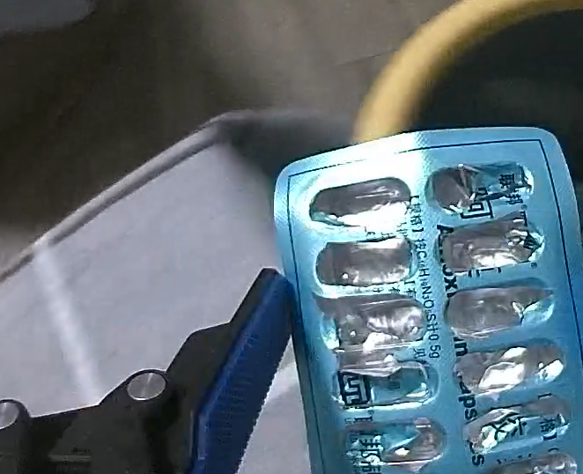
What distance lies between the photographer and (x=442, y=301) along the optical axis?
0.112m

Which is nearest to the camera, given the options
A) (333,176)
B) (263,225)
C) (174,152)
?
(333,176)

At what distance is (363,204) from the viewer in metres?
0.127

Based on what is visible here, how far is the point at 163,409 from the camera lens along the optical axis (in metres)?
0.078

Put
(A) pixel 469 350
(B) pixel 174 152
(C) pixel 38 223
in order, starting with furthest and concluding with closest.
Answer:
(C) pixel 38 223
(B) pixel 174 152
(A) pixel 469 350

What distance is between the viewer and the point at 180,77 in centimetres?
58.0

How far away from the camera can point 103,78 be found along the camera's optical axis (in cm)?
60.2

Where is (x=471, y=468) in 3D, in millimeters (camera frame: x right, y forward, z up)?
(34, 102, -49)

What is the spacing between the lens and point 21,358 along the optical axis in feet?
0.769

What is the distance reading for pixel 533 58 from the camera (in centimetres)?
25.1

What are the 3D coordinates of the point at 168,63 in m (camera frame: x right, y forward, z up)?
(-0.148, 0.593, 0.189)

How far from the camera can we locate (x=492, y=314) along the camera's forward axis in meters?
0.108

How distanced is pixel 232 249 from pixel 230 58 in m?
0.404

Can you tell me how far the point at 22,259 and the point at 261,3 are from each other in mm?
467

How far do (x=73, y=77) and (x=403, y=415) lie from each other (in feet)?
1.938

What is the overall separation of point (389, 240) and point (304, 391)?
3.9cm

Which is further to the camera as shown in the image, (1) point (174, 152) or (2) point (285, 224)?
(1) point (174, 152)

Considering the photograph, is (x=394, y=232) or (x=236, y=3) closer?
(x=394, y=232)

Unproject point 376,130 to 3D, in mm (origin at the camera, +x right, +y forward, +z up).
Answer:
(32, 204, 41)

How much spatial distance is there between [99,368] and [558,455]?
0.622 feet

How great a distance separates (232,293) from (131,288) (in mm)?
48

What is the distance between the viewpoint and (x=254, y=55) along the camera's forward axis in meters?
0.575

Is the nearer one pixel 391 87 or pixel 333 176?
pixel 333 176
